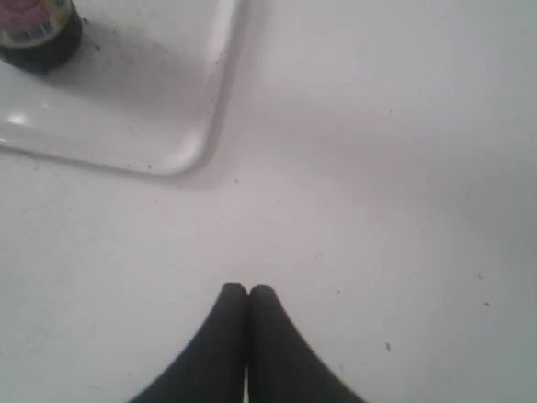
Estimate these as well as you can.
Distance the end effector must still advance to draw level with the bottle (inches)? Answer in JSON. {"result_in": 8.5}
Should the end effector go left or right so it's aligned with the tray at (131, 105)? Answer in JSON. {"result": "left"}
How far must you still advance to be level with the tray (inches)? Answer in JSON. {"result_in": 9.5}
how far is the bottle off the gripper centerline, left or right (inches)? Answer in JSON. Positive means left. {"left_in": 5.3}
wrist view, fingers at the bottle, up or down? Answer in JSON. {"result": "up"}
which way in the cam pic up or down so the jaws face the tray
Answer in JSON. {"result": "up"}
